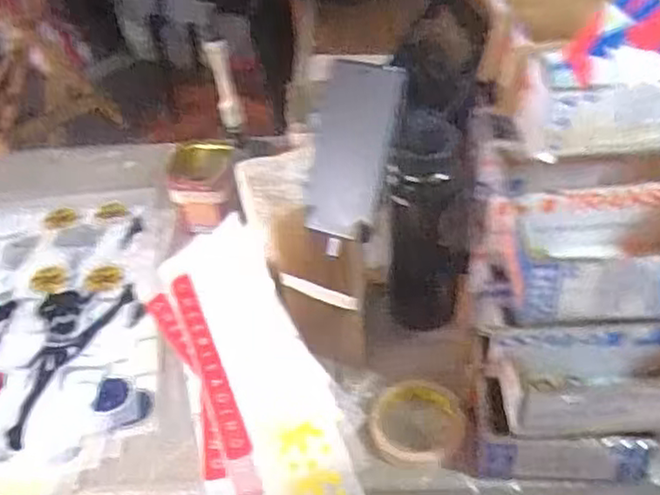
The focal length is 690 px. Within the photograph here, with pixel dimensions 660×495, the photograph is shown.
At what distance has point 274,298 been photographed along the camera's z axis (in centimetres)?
81.0

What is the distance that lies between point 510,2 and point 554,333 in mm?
349

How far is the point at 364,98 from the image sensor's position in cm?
87.6

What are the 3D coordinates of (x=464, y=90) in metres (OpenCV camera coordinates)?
(0.144, -0.169, 0.739)

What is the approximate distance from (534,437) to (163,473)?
37.6 cm

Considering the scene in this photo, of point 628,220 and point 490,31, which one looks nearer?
point 628,220

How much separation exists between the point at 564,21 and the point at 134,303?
0.61 m

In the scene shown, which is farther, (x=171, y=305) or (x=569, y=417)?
(x=171, y=305)

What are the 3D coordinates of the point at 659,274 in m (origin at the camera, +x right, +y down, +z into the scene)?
(0.266, 0.021, 0.549)

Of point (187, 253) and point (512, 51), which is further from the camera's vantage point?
point (187, 253)

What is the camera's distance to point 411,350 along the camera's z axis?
0.82 m

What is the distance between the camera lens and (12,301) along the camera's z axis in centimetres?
91.1

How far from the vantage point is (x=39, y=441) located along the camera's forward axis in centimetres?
75.0

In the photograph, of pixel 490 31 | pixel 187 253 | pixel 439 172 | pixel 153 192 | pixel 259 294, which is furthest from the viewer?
pixel 153 192

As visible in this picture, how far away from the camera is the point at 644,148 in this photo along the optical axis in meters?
0.62

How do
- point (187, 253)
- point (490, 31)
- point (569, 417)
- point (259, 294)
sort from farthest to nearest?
point (187, 253)
point (259, 294)
point (490, 31)
point (569, 417)

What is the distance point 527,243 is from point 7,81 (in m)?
2.49

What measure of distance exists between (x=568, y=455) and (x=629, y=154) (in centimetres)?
28.4

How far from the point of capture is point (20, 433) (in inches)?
29.85

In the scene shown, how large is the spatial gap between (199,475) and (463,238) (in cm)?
36.6

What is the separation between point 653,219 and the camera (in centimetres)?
63.1

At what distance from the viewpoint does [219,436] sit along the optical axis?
74.7 cm

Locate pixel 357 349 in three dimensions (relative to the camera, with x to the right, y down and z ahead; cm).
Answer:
(3.0, 11.4, 77.2)
